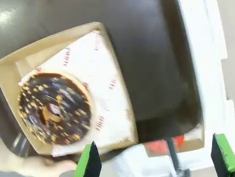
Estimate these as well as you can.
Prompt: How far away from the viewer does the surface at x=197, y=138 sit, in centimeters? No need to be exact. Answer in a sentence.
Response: Relative to the camera, the surface at x=197, y=138 sits at a depth of 47 cm.

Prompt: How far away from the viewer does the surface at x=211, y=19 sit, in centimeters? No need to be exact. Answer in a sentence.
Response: Relative to the camera, the surface at x=211, y=19 sits at a depth of 35 cm.

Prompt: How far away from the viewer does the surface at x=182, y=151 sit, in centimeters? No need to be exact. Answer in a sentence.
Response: Relative to the camera, the surface at x=182, y=151 sits at a depth of 47 cm.

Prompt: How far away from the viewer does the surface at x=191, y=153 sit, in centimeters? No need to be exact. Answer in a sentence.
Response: Relative to the camera, the surface at x=191, y=153 sits at a depth of 49 cm.

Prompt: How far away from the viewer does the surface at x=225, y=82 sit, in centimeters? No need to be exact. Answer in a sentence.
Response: Relative to the camera, the surface at x=225, y=82 sits at a depth of 42 cm.

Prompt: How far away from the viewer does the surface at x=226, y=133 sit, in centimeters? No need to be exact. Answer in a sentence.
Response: Relative to the camera, the surface at x=226, y=133 sits at a depth of 44 cm.

